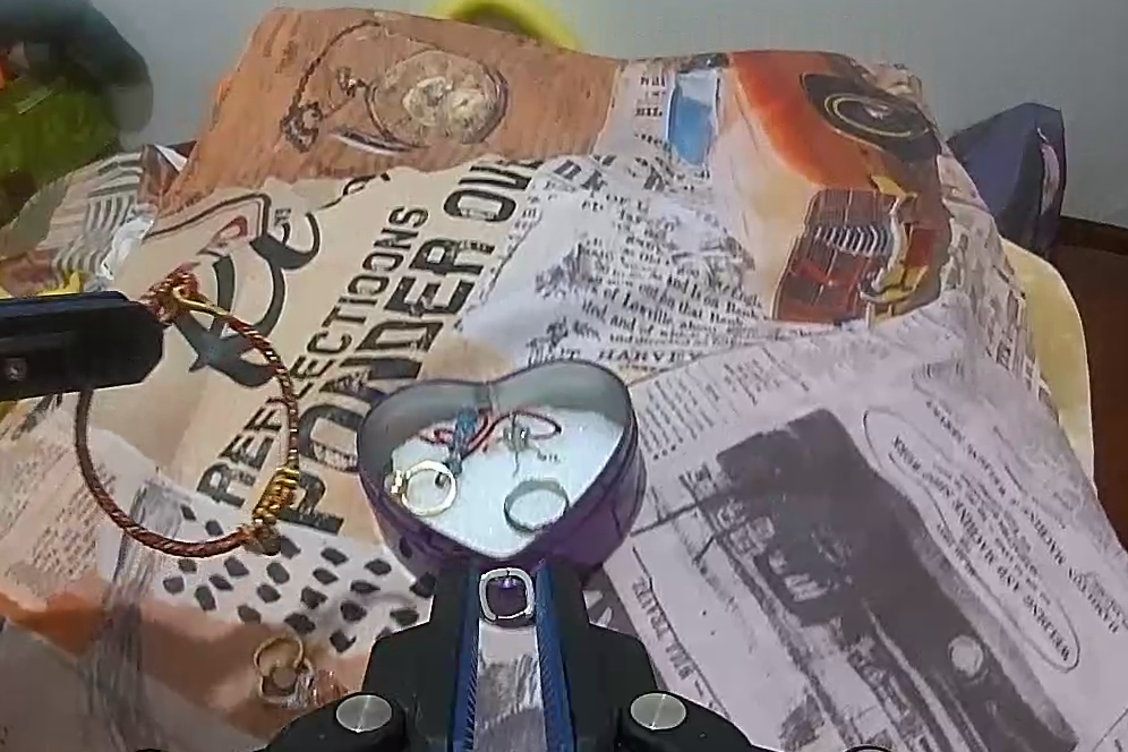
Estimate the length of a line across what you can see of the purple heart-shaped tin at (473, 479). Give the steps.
Actual size ≈ 9.4 cm
Endpoints: (367, 496), (640, 455)
Size in the image = √((640 − 367)² + (496 − 455)²) = 276 px
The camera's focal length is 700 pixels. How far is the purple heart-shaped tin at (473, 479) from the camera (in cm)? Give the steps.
Depth = focal length × actual size / size in the image = 700 × 9.4 / 276 = 23.8 cm
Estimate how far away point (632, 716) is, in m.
0.078
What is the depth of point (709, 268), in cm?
35.4
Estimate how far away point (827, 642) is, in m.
0.189
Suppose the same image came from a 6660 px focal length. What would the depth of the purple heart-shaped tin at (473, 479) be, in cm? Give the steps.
Depth = focal length × actual size / size in the image = 6660 × 9.4 / 276 = 226.8 cm
